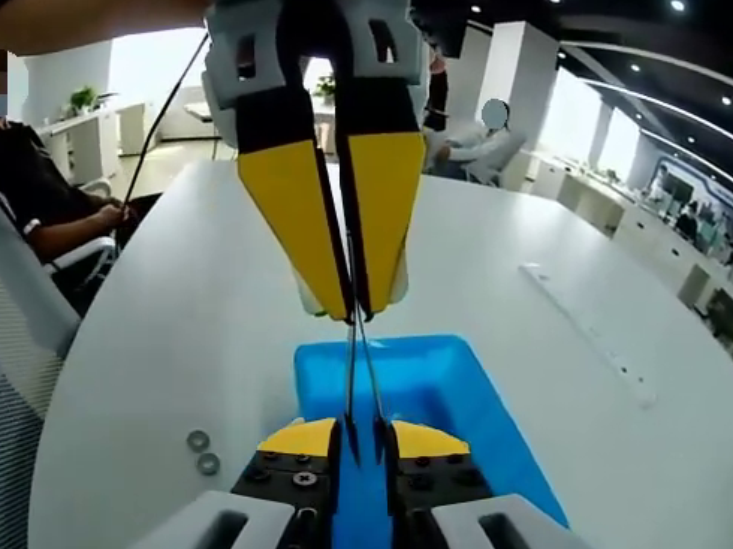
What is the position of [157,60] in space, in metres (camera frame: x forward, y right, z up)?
(2.804, -2.770, 2.874)

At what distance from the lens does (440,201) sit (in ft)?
2.168

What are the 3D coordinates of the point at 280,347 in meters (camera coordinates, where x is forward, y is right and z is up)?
(0.252, -0.072, -0.061)

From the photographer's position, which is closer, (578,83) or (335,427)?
(335,427)

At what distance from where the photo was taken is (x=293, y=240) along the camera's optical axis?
2.96 inches

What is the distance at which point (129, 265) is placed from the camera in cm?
29.4

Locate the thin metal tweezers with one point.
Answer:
(350, 367)

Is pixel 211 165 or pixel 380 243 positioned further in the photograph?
pixel 211 165

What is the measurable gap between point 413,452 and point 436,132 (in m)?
2.450

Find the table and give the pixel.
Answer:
(142, 367)

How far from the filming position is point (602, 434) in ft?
0.692

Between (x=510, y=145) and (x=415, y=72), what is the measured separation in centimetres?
239.5

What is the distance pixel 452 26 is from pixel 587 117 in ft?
13.633

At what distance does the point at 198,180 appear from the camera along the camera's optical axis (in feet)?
1.775

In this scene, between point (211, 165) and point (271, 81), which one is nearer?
point (271, 81)

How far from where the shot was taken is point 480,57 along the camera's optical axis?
11.644 ft

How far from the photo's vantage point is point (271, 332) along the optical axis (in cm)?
26.3

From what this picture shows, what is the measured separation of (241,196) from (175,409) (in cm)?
40.1

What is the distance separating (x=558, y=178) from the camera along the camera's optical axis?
8.409 feet
